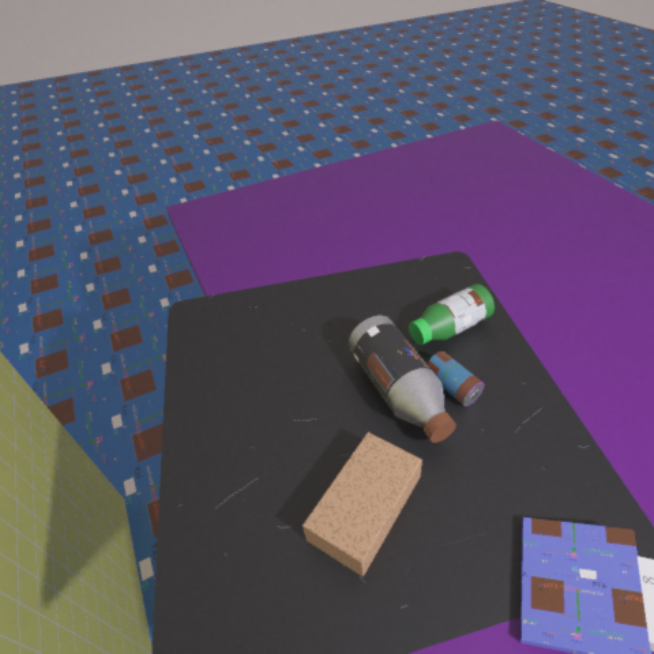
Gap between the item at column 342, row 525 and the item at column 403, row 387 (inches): 1
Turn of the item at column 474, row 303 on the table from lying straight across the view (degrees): 30
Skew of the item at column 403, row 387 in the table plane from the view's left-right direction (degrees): 66
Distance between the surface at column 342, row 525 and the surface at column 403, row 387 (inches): 6
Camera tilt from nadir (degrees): 45
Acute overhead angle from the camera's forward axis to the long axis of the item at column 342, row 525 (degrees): 40
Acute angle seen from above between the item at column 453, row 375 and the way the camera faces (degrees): 31
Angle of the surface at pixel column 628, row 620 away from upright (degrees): 77
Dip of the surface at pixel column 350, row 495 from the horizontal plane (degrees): 0
